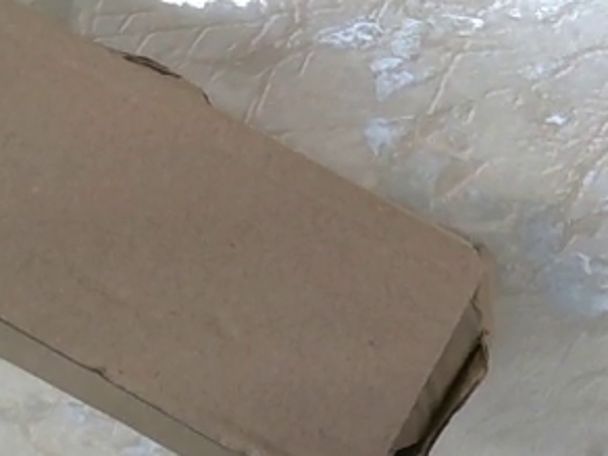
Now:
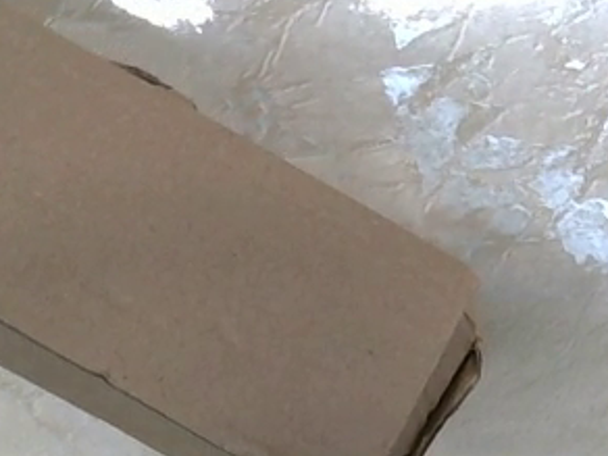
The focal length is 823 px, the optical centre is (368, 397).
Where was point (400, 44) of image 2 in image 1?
[381, 96]
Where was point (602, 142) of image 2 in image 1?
[582, 197]
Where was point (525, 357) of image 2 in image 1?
[503, 405]
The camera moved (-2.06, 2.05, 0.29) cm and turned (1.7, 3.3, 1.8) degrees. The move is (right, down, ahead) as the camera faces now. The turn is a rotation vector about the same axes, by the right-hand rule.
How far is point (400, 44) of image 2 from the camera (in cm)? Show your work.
In image 1: (381, 96)
Lens distortion: small
Corrected for the turn = (381, 96) rotated by (-1.7, -3.3, -1.8) degrees = (325, 124)
Disparity in y = 124 - 44 = 80 px
Pixels from centre = 124 - 397 = -273 px
Depth = (focal length * move down - pixels from centre * move ahead) / disparity = (823 * 2.05 - (-273) * 0.29) / 80 = (1687.15 - (-79.17)) / 80 = 1766.32 / 80 = 22.1 cm
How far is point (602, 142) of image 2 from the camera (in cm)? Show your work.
In image 1: (582, 197)
Lens distortion: small
Corrected for the turn = (582, 197) rotated by (-1.7, -3.3, -1.8) degrees = (525, 219)
Disparity in x = 525 - 602 = -77 px
Pixels from centre = 525 - 368 = 157 px
Depth = (focal length * move right - pixels from centre * move ahead) / disparity = (823 * (-2.06) - 157 * 0.29) / (-77) = (-1695.38 - 45.53) / (-77) = -1740.91 / (-77) = 22.6 cm
